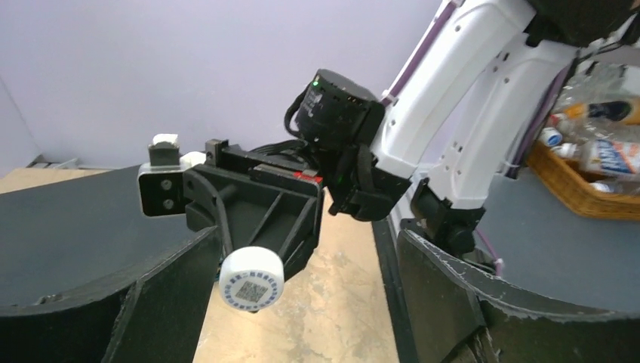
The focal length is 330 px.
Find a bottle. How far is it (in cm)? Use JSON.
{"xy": [605, 156], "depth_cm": 61.2}
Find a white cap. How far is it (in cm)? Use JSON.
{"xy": [252, 271], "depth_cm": 14.2}
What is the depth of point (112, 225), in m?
0.48
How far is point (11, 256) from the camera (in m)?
0.42
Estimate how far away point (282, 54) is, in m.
0.60
